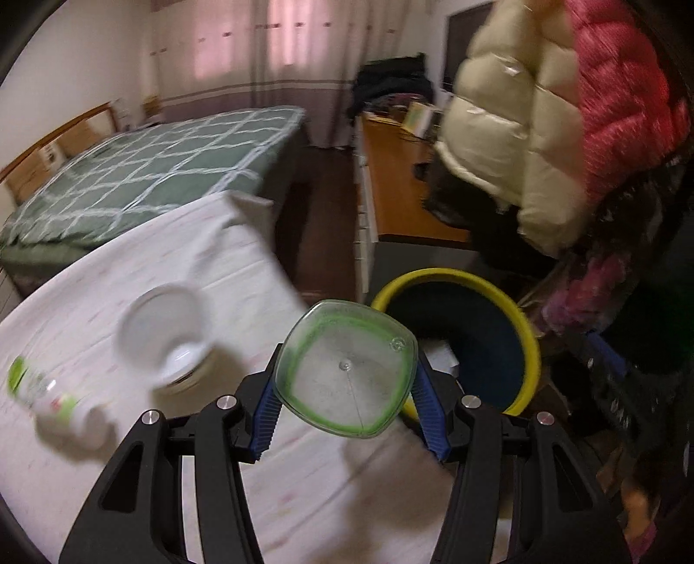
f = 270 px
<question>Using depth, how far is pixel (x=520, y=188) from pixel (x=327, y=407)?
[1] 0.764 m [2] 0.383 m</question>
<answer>[2] 0.383 m</answer>
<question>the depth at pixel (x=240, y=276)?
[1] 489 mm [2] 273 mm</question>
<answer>[2] 273 mm</answer>
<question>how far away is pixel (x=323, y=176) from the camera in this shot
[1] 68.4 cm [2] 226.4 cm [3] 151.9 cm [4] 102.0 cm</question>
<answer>[2] 226.4 cm</answer>
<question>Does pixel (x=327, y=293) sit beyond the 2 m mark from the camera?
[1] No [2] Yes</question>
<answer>[1] No</answer>
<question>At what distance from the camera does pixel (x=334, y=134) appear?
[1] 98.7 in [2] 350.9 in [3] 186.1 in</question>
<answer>[1] 98.7 in</answer>
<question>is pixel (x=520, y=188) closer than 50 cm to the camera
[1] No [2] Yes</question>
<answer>[2] Yes</answer>
